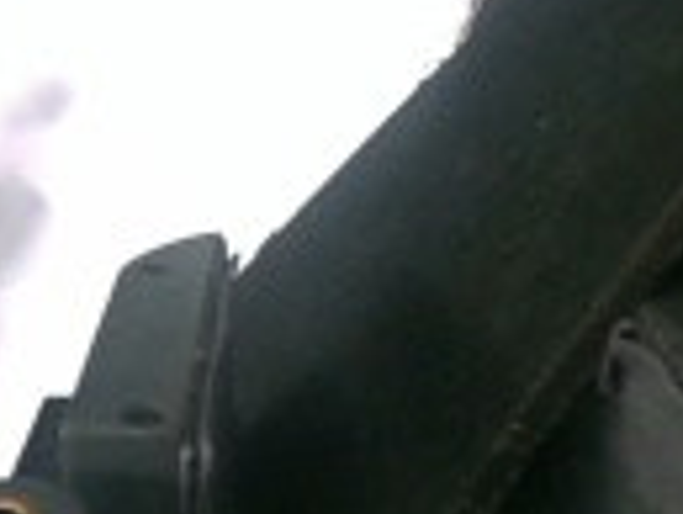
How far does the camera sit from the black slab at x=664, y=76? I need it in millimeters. Somewhere near 96 millimeters.
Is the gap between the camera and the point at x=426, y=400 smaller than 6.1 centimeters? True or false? false
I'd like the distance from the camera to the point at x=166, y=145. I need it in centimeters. Maybe 24.9 centimeters.
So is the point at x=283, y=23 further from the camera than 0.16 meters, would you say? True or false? true
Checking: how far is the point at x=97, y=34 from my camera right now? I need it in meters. That's 0.313 meters.
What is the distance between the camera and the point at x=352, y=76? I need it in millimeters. I'd estimate 201 millimeters.
